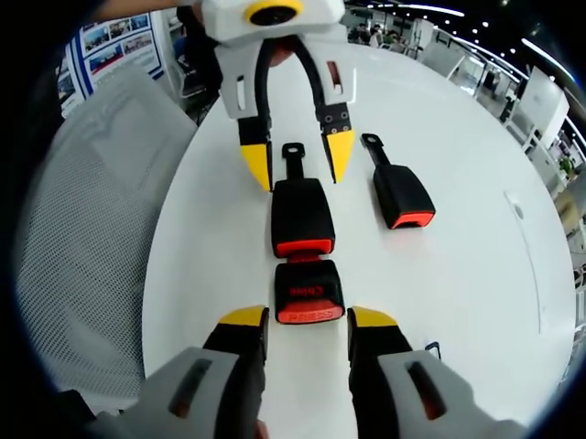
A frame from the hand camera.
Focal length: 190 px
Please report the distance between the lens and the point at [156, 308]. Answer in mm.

140 millimeters

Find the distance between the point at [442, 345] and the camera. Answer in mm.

119 millimeters

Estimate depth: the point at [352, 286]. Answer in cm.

15.4 centimeters

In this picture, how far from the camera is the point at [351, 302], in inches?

5.8 inches

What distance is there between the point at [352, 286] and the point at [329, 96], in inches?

5.9 inches

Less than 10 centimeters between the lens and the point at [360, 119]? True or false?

false

